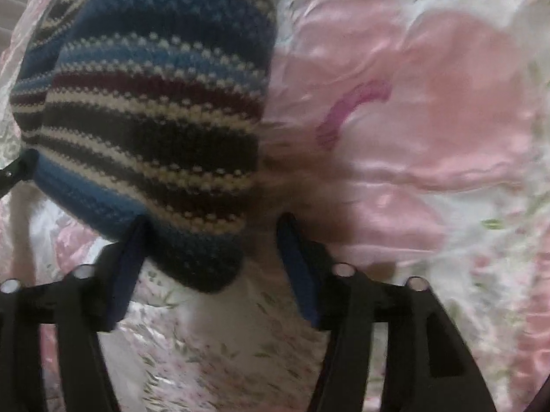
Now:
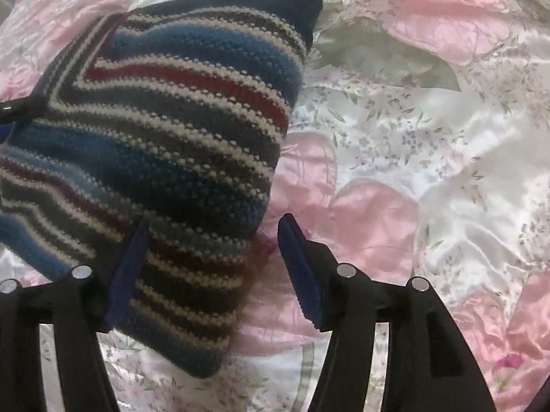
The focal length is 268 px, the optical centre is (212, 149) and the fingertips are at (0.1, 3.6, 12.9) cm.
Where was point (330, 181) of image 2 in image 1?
[394, 19]
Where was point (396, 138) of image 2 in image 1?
out of view
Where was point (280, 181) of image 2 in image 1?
[332, 31]
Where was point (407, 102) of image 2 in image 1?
out of view
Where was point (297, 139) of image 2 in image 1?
out of view
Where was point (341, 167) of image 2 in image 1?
[402, 1]
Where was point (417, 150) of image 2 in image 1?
out of view
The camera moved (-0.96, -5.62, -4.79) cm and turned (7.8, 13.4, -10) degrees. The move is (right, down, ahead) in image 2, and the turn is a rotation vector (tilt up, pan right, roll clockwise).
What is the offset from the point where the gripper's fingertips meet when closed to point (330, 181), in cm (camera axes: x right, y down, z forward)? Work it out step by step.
Same point in image 1: (394, 19)
Lens distortion: too large to triangulate
Depth ≈ 16.9 cm
Right of the camera ≈ 7.9 cm
Down from the camera ≈ 2.2 cm
From the fingertips = (right, down, depth) - fingertips = (7.9, 2.2, 16.9) - (0.1, 3.6, 12.9) = (7.8, -1.4, 4.0) cm
If I closed now, would that point be between the fingertips? no
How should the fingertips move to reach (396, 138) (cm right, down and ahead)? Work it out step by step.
Same point in image 1: out of view, so can't triangulate
Depth ≈ 15.5 cm
Right of the camera ≈ 12.8 cm
Down from the camera ≈ -0.8 cm
From the fingertips = (right, down, depth) - fingertips = (12.8, -0.8, 15.5) - (0.1, 3.6, 12.9) = (12.7, -4.4, 2.6) cm
If I closed now, would that point be between the fingertips? no
